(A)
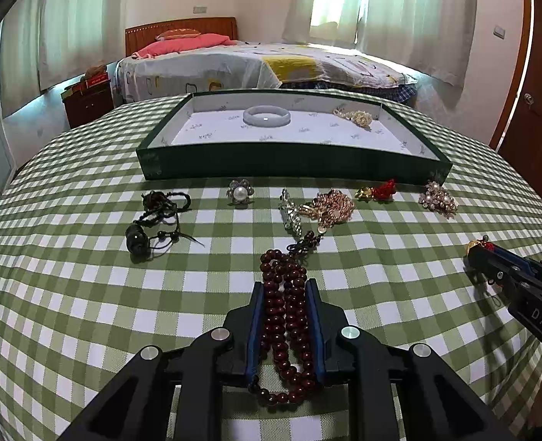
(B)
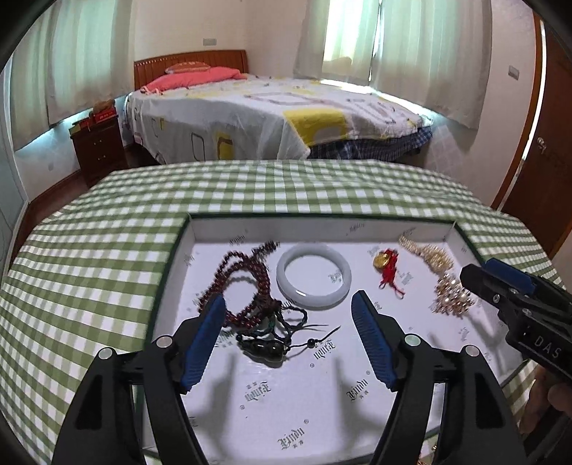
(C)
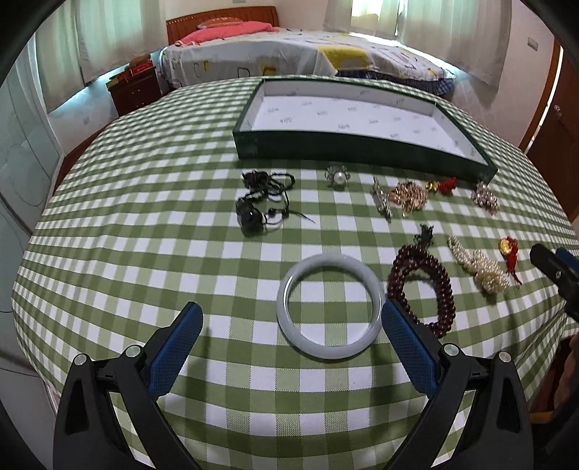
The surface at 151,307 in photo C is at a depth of 13.1 centimeters.
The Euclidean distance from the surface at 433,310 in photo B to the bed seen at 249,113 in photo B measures 53.7 centimeters.
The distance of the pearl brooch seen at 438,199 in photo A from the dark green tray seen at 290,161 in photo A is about 15.5 centimeters.
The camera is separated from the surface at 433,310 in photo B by 17.7 centimeters.
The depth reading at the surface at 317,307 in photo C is 13.6 centimeters.
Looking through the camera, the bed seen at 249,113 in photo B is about 48.7 centimeters away.
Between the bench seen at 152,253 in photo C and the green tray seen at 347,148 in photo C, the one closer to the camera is the bench.
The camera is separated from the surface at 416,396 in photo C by 9.9 centimeters.
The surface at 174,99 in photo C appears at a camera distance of 36.9 centimeters.
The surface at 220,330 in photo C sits 12.6 centimeters from the camera.
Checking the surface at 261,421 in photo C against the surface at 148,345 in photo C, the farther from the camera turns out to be the surface at 261,421 in photo C.
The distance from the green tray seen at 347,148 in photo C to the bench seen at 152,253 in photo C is 20.2 centimeters.
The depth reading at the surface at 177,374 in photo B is 5.7 centimeters.
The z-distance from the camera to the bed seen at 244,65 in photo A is 58.6 centimeters.
